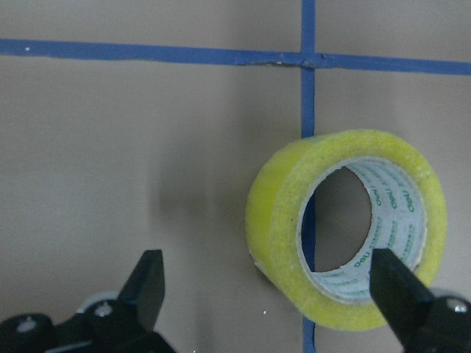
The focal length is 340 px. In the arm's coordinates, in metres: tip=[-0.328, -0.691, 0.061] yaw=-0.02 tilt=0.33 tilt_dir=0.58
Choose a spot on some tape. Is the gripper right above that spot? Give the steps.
Tape: pixel (399, 180)
Going straight down, the gripper lands at: (234, 233)
Error right in the image ≈ 0.090 m
Error up in the image ≈ 0.034 m
Image right, in the arm's axes = (cos(yaw), sin(yaw)) = (cos(-0.02), sin(-0.02)) = (1.000, -0.020)
Image up, in the arm's axes = (-sin(yaw), cos(yaw)) = (0.020, 1.000)
Move = error right · image right + error up · image up = 0.090 · (1.000, -0.020) + 0.034 · (0.020, 1.000) = (0.091, 0.032) m
Target = tip + move = (-0.328, -0.691) + (0.091, 0.032) = (-0.237, -0.659) m
Distance to move = √(0.091² + 0.032²) = 0.096 m
Lined up (within 0.02 m)? 0.096 ≥ 0.02, so no
